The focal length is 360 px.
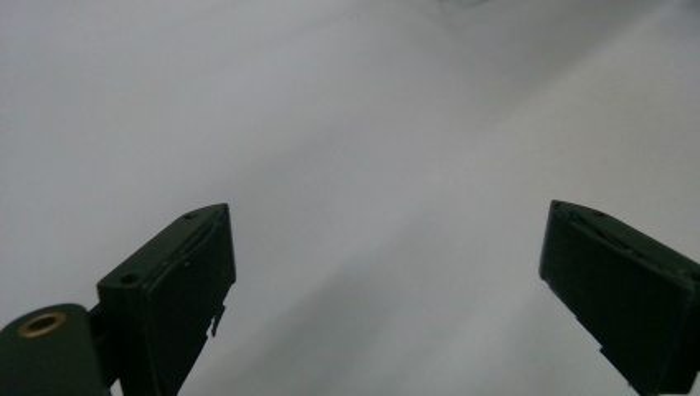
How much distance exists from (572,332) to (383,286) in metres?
0.076

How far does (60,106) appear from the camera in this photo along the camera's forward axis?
0.201m

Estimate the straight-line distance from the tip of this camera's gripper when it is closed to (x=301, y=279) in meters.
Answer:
0.053

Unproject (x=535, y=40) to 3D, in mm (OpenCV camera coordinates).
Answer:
(132, -113, 253)

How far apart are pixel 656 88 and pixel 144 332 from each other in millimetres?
299

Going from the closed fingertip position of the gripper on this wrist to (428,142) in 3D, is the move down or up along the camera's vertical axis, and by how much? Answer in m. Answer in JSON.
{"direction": "up", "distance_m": 0.038}

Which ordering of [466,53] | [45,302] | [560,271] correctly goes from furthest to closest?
[466,53] > [45,302] > [560,271]

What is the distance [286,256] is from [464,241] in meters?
0.079

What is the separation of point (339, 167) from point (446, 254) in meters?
0.068

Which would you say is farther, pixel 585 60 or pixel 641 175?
pixel 585 60

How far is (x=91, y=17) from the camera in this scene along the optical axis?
25.2 cm

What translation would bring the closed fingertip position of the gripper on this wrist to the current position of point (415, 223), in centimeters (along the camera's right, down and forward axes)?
(2.0, 0.4, 5.2)

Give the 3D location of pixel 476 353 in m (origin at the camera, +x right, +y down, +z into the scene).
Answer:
(0.047, 0.059, 0.134)

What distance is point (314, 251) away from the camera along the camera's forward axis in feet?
0.512

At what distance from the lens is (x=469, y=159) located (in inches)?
7.42

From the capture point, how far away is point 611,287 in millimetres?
71

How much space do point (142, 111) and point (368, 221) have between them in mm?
144

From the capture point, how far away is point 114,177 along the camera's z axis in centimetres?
17.5

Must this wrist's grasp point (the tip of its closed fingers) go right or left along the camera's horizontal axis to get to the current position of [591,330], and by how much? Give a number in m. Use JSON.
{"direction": "right", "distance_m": 0.043}

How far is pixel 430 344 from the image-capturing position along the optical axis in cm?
13.6

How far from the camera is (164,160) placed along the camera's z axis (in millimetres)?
182

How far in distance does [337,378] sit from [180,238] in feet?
0.273

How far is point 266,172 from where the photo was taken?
18.0 cm

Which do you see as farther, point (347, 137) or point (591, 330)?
point (347, 137)

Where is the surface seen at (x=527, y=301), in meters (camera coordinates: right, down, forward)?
(0.072, 0.042, 0.146)

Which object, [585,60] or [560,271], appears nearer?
[560,271]

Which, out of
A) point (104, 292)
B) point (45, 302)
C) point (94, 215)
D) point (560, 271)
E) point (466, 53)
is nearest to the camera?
point (104, 292)
